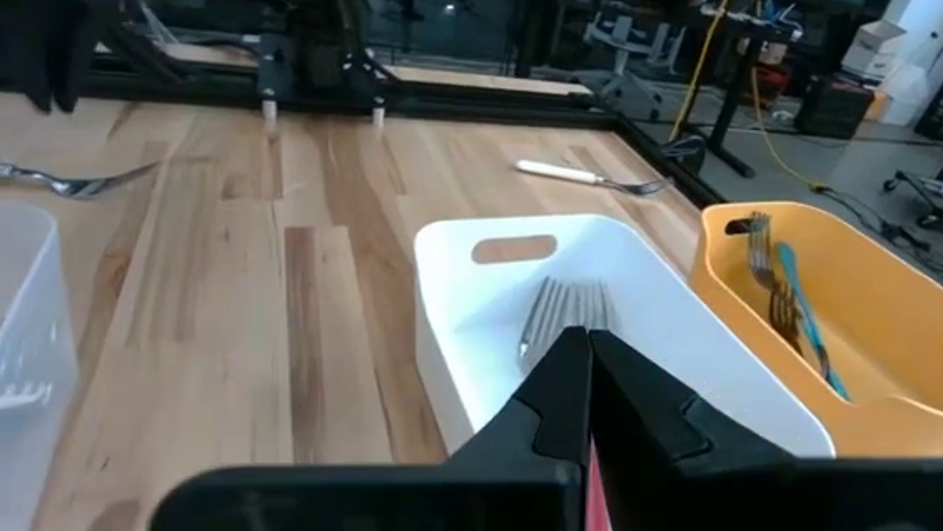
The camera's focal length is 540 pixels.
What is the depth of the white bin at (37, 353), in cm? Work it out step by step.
Actual size ≈ 12.2 cm
Edges: (37, 209), (37, 505)
Apparent size = 505 - 209 = 296 px
Depth = focal length · actual size / apparent size = 540 · 12.2 / 296 = 22.3 cm
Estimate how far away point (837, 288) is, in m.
0.436
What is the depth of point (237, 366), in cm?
29.0
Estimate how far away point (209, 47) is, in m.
0.628
